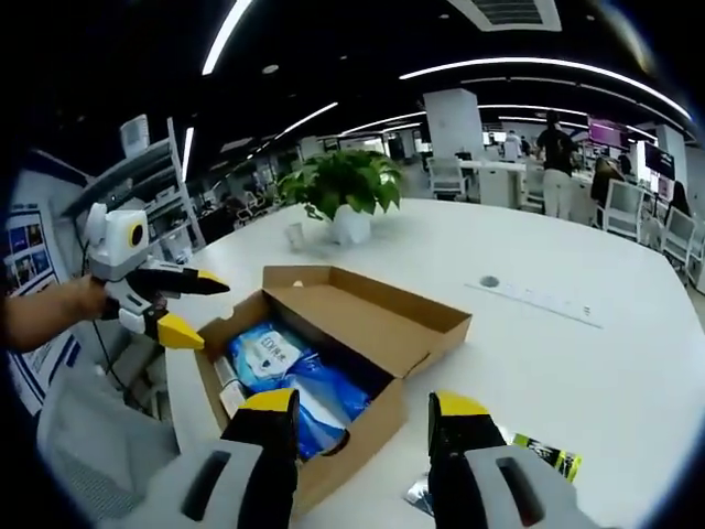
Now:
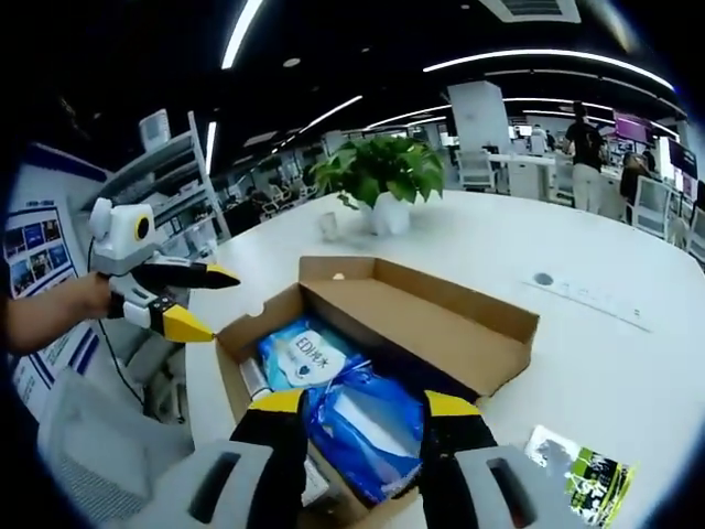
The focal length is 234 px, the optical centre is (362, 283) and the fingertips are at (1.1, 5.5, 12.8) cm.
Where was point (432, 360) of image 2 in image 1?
[362, 352]
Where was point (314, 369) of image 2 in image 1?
[274, 363]
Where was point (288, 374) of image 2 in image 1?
[253, 367]
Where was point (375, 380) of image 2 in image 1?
[319, 368]
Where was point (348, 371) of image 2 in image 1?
[299, 362]
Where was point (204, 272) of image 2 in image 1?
[195, 278]
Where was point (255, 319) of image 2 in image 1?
[226, 321]
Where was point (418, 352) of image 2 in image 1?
[352, 345]
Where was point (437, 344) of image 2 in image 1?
[371, 339]
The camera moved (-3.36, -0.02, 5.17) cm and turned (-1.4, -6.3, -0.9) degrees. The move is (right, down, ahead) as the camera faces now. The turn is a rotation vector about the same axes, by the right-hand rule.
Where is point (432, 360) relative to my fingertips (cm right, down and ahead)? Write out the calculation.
In image 1: (362, 352)
Lens distortion: too large to triangulate
Depth ≈ 17.2 cm
Right of the camera ≈ 5.5 cm
Down from the camera ≈ 6.1 cm
From the fingertips = (right, down, depth) - fingertips = (5.5, 6.1, 17.2) - (1.1, 5.5, 12.8) = (4.4, 0.6, 4.4) cm
Is that point where the fingertips would close? no
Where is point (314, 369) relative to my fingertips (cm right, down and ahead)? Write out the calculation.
In image 1: (274, 363)
Lens distortion: too large to triangulate
Depth ≈ 25.6 cm
Right of the camera ≈ -5.6 cm
Down from the camera ≈ 10.1 cm
From the fingertips = (right, down, depth) - fingertips = (-5.6, 10.1, 25.6) - (1.1, 5.5, 12.8) = (-6.7, 4.6, 12.8) cm
Is that point where the fingertips would close? no
